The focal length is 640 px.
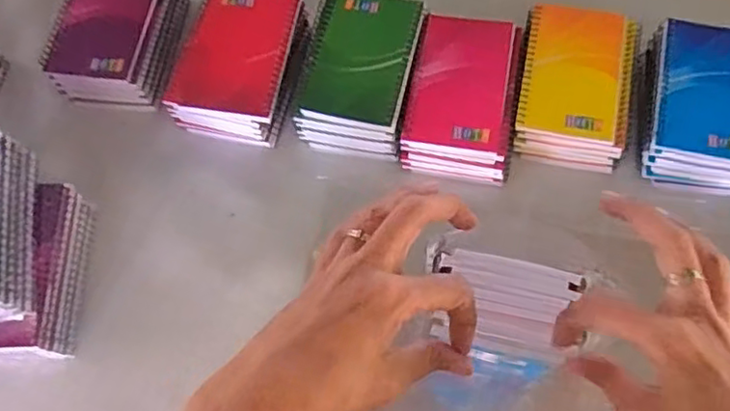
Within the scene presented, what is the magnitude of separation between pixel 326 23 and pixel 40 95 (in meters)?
0.27

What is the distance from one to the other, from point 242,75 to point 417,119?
14.7cm

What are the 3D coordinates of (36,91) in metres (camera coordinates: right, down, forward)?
(-0.302, -0.105, 0.599)

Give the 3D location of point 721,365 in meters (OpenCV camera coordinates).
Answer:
(0.166, 0.074, 0.293)

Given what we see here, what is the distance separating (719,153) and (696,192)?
0.137 ft

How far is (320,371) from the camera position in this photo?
0.30m

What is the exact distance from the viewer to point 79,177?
1.845 feet

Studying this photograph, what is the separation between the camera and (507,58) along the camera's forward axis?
0.54 metres

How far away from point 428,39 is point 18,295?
0.38 metres

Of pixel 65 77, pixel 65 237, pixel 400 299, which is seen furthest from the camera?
pixel 65 77

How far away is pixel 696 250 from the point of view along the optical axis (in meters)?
0.33

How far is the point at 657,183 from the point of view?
540 mm

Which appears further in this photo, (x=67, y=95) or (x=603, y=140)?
(x=67, y=95)

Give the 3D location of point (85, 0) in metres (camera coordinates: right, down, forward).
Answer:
(-0.254, -0.187, 0.589)

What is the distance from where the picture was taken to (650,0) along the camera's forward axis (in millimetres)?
607

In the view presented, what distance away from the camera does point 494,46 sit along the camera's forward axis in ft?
1.80

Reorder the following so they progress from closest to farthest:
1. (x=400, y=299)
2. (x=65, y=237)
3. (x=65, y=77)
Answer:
(x=400, y=299), (x=65, y=237), (x=65, y=77)

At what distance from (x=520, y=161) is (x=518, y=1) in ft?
0.62

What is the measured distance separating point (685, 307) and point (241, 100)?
0.34 metres

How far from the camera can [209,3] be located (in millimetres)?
574

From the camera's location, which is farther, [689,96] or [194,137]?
[194,137]

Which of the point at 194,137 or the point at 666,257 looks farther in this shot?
the point at 194,137

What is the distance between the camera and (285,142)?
0.58m
